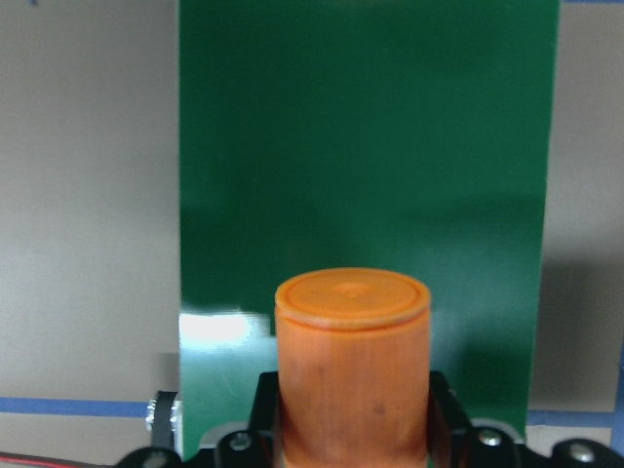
Input: Tell me whether point 282,42 is closer to the camera than point 129,203.
Output: yes
Input: Give me the range from the camera to point 454,150. Answer in cm. Reply in plain English.
Output: In this image, the depth of point 454,150 is roughly 17.9cm.
Input: Which one is less deep in the scene, point 73,323 or point 519,136? Reply in plain English.
Output: Of point 519,136 and point 73,323, the one nearer the lens is point 519,136.
Input: Which of point 361,225 or point 128,138 is the shorter distance from the camera? Reply in plain English.
Output: Of the two, point 361,225 and point 128,138, the one nearest the camera is point 361,225.
Input: If I drew a straight line from point 454,150 to point 128,138, how long would it be? Answer in cm. Reply in plain English.
Output: Point 454,150 and point 128,138 sit about 17.8cm from each other.
